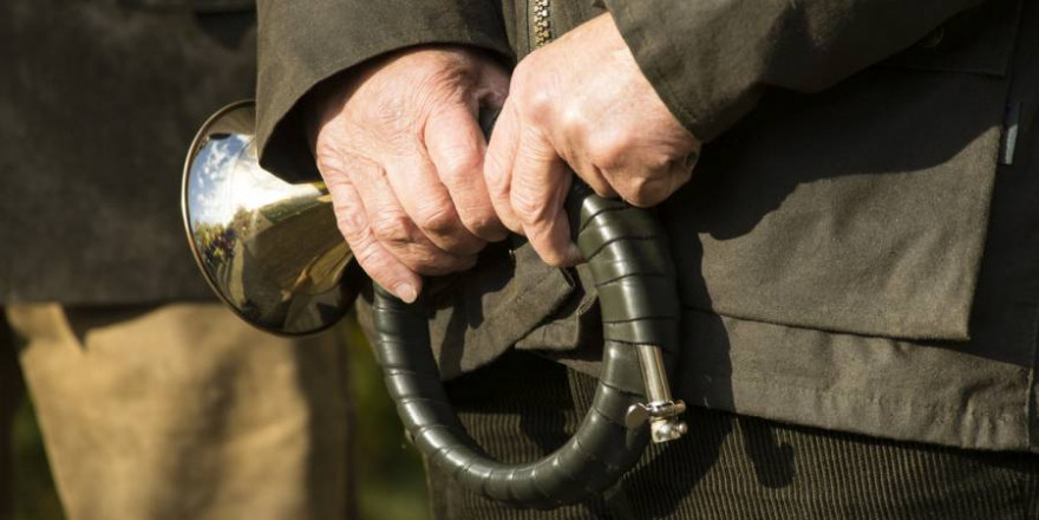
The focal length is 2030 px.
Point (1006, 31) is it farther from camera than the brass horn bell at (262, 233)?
no
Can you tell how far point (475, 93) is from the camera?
89.7 cm
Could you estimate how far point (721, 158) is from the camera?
82.9 cm
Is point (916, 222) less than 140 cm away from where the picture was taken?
yes
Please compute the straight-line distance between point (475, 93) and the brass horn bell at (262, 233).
14.6 cm
